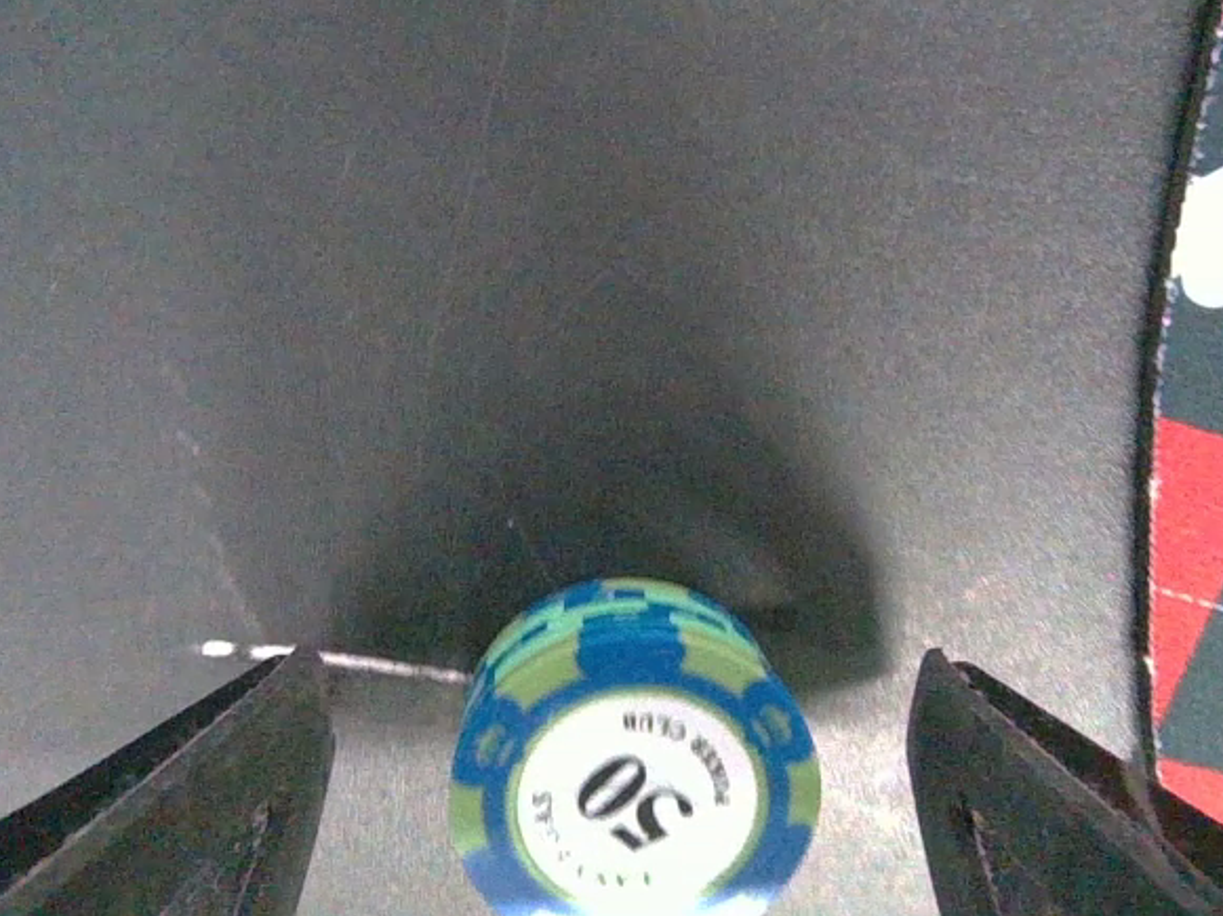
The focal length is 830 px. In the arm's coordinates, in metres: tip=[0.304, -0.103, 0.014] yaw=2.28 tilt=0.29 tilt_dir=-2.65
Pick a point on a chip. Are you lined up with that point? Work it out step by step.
Chip: pixel (636, 775)
Going straight down, the gripper lands at: (622, 704)
Offset right in the picture: about 0.001 m
Offset up in the picture: about -0.002 m
Picture right, in the arm's axes = (cos(yaw), sin(yaw)) = (cos(2.28), sin(2.28)) = (-0.651, 0.759)
Picture up, in the arm's axes = (-sin(yaw), cos(yaw)) = (-0.759, -0.651)
Move = offset right * picture right + offset up * picture up = 0.001 * (-0.651, 0.759) + (-0.002) * (-0.759, -0.651) = (0.001, 0.002) m
Target = tip + move = (0.304, -0.103) + (0.001, 0.002) = (0.305, -0.101) m
Length of the move = sqrt(0.001^2 + 0.002^2) = 0.002 m
Lined up (within 0.02 m)? 0.002 < 0.02, so yes
